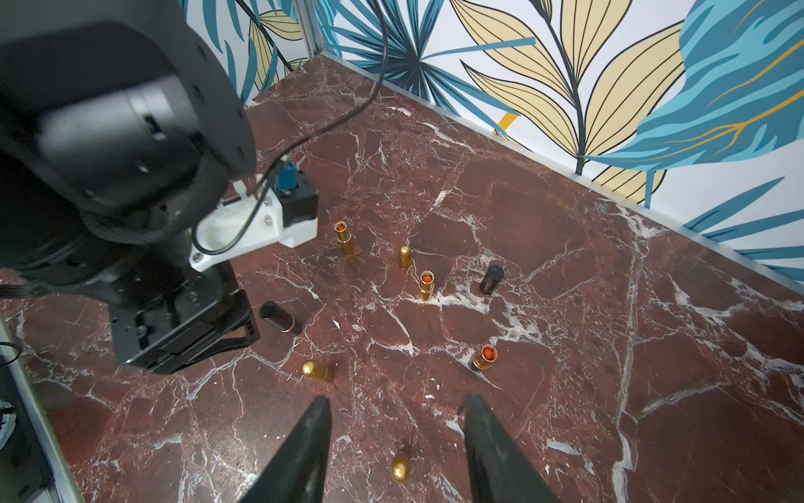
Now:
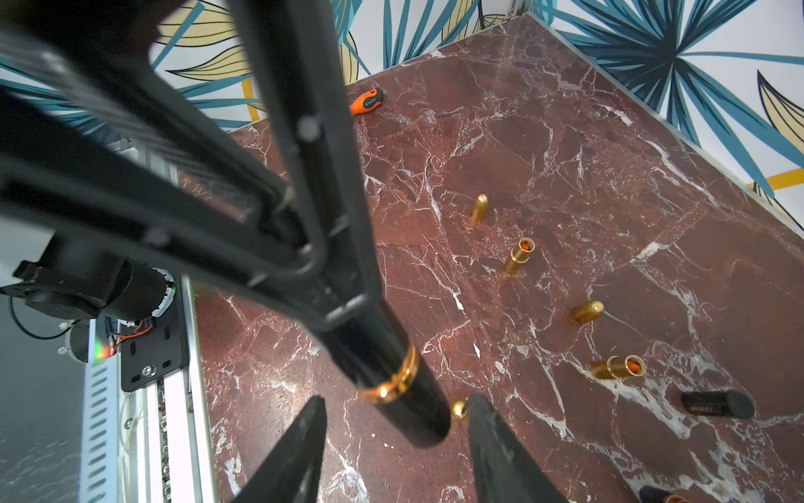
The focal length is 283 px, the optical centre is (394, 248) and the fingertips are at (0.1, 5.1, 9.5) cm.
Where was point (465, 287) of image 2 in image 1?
[316, 280]
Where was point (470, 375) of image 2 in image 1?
[336, 345]
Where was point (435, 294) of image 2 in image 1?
[293, 296]
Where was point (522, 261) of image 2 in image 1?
[347, 240]
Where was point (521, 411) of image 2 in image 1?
[379, 351]
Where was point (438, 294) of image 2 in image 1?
[295, 295]
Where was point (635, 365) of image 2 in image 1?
[428, 277]
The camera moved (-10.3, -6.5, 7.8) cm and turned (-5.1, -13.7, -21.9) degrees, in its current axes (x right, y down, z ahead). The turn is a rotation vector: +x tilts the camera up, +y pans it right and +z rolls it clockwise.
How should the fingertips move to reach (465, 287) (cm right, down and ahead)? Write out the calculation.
Same point in image 1: (316, 280)
Lens distortion: small
With the camera's turn undone = (316, 280) rotated by (5.1, 13.7, 21.9) degrees = (383, 237)
Shift in x = 383 − 465 = -82 px
Pixels from centre = 383 − 394 = -11 px
Depth = (focal length × move right − pixels from centre × move ahead) / shift = (283 × (-10.3) − (-11) × 7.8) / (-82) = (-2914.9 − (-85.8)) / (-82) = -2829.1 / (-82) = 34.5 cm
Right of the camera ≈ 8.6 cm
Down from the camera ≈ 4.5 cm
From the fingertips = (right, down, depth) − fingertips = (8.6, 4.5, 34.5) − (0.1, 5.1, 9.5) = (8.5, -0.6, 25.0) cm
Would the fingertips close on that exact spot? no
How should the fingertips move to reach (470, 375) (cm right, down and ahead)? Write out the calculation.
Same point in image 1: (336, 345)
Lens distortion: small
With the camera's turn undone = (336, 345) rotated by (5.1, 13.7, 21.9) degrees = (378, 301)
Shift in x = 378 − 470 = -92 px
Pixels from centre = 378 − 394 = -16 px
Depth = (focal length × move right − pixels from centre × move ahead) / shift = (283 × (-10.3) − (-16) × 7.8) / (-92) = (-2914.9 − (-124.8)) / (-92) = -2790.1 / (-92) = 30.3 cm
Right of the camera ≈ 8.1 cm
Down from the camera ≈ 12.7 cm
From the fingertips = (right, down, depth) − fingertips = (8.1, 12.7, 30.3) − (0.1, 5.1, 9.5) = (8.0, 7.6, 20.8) cm
Would the fingertips close on that exact spot? no
